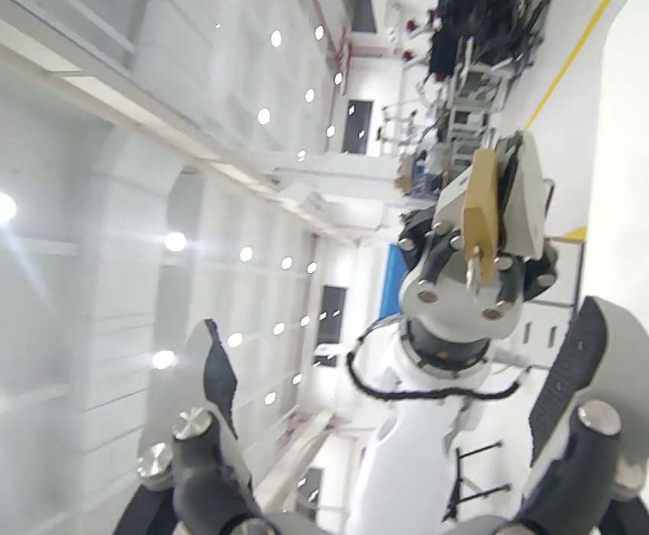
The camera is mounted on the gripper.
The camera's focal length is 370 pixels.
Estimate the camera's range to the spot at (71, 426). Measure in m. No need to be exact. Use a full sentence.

The distance between the lens and the spot at (71, 426) is 3.4 meters.

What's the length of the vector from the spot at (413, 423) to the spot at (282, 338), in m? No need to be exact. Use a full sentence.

The segment joining the spot at (413, 423) and the spot at (282, 338) has a length of 6.2 meters.

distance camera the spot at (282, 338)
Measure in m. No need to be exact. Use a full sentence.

Measured from the camera, the spot at (282, 338) is 6.4 meters away.

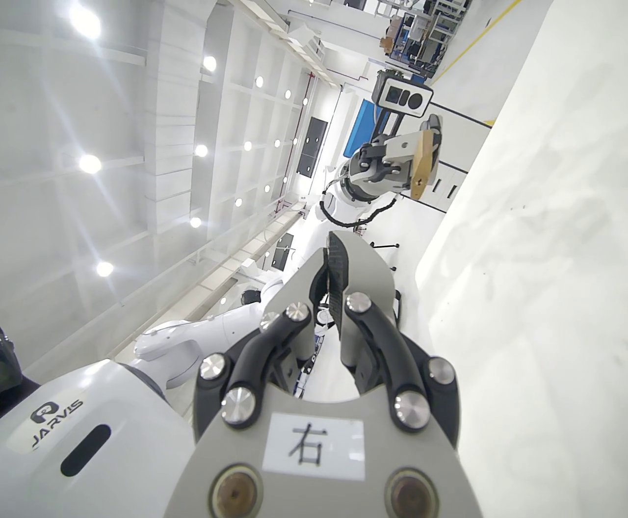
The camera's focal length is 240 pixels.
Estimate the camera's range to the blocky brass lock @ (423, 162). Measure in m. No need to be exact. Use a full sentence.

The distance between the lens and the blocky brass lock @ (423, 162) is 0.2 meters.

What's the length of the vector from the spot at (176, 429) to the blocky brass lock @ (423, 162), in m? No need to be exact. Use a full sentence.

The segment joining the spot at (176, 429) and the blocky brass lock @ (423, 162) has a length of 0.5 meters.

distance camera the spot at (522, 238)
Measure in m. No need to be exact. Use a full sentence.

Measured from the camera, the spot at (522, 238) is 0.3 meters away.

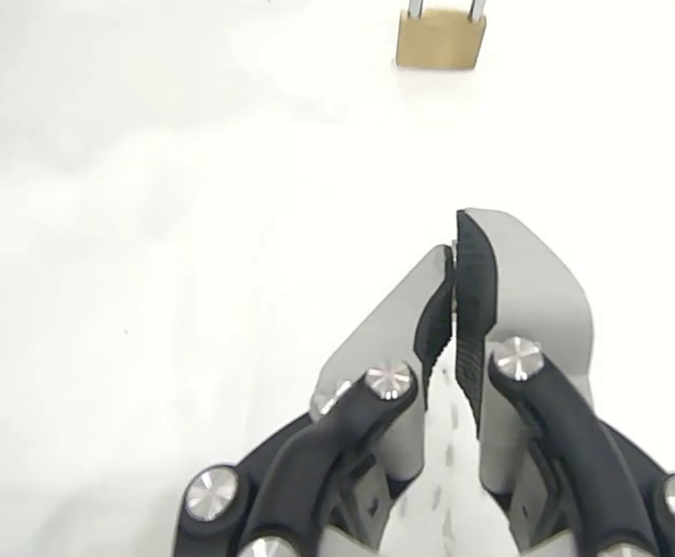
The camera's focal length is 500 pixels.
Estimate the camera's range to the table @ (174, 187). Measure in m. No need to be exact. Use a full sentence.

The distance between the lens and the table @ (174, 187) is 0.2 meters.

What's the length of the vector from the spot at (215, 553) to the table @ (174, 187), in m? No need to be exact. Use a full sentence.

The segment joining the spot at (215, 553) and the table @ (174, 187) has a length of 0.2 meters.

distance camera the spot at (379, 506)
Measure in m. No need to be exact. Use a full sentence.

Measured from the camera, the spot at (379, 506) is 0.1 meters away.

